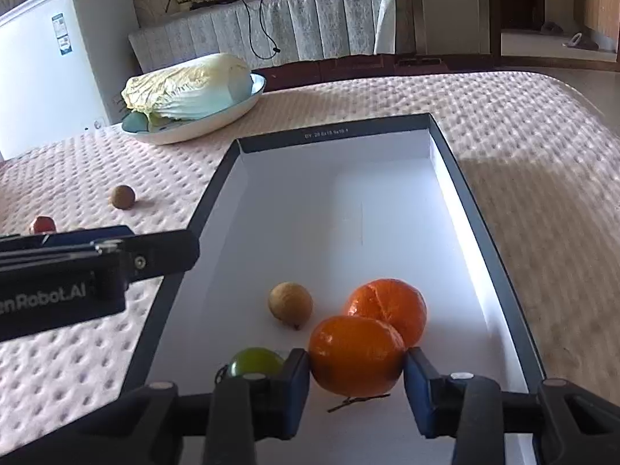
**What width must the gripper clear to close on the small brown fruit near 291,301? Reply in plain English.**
Somewhere near 24 mm.

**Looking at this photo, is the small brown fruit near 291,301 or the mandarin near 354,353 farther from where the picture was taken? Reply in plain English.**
The farther one is the small brown fruit.

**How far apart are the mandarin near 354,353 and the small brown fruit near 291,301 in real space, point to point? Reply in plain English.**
They're about 95 mm apart.

